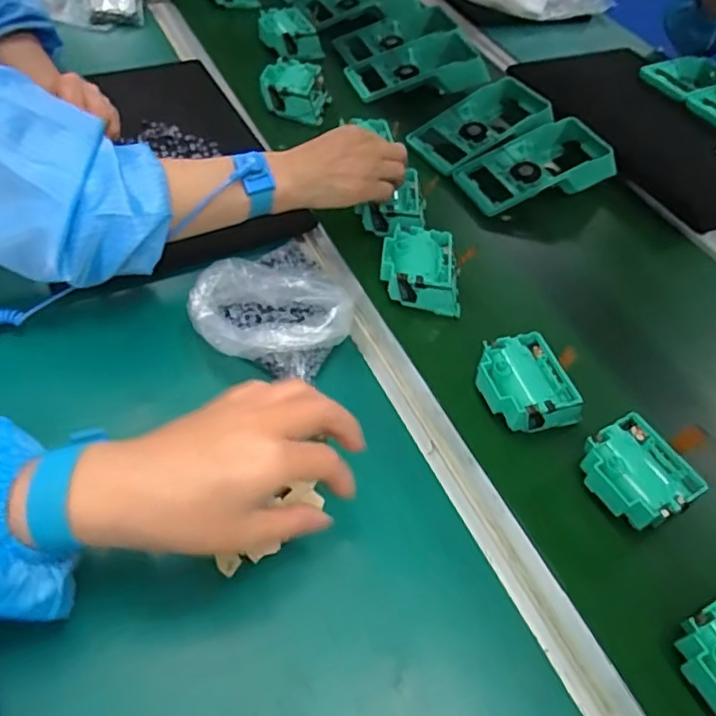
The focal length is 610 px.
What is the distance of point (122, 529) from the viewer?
0.303 meters

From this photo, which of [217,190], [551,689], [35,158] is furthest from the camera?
[217,190]

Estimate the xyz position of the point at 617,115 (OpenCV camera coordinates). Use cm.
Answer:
(34.8, -32.6, 82.1)

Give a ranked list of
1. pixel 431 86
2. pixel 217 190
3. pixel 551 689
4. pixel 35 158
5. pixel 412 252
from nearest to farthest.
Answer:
pixel 551 689 < pixel 35 158 < pixel 217 190 < pixel 412 252 < pixel 431 86

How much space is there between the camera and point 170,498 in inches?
11.85

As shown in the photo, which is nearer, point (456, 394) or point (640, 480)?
point (640, 480)

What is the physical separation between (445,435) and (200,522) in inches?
9.04

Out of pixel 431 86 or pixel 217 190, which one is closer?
pixel 217 190

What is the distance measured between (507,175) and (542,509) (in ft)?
1.341

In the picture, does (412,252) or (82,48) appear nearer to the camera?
(412,252)

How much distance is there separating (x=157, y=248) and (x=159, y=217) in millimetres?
27

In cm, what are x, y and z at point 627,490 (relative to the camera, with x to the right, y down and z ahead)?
(19.2, 9.4, 43.5)

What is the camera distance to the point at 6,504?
0.983 feet

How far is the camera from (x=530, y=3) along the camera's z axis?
41.20 inches

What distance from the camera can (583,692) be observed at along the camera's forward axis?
37.5cm

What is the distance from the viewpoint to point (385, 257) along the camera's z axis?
0.567 metres

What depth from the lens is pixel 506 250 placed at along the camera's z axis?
0.654m

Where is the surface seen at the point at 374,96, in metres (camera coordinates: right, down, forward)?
(0.022, -0.348, 0.811)

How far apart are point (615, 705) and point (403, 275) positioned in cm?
35.4

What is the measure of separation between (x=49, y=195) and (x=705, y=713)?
54.1 cm

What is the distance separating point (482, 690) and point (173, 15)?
978mm

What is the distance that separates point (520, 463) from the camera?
19.54 inches

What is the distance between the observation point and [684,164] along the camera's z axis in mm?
770
